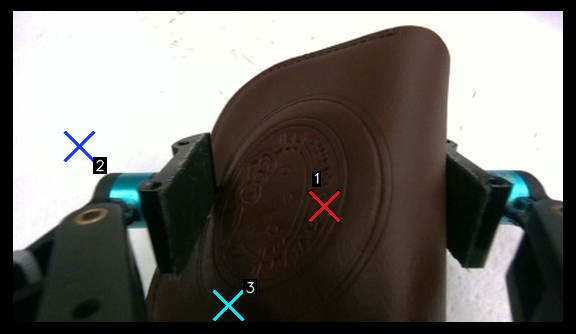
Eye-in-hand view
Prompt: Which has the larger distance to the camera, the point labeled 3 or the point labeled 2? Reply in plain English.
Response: The point labeled 2 is farther.

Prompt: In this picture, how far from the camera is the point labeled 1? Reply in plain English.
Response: It's about 7.0 cm away.

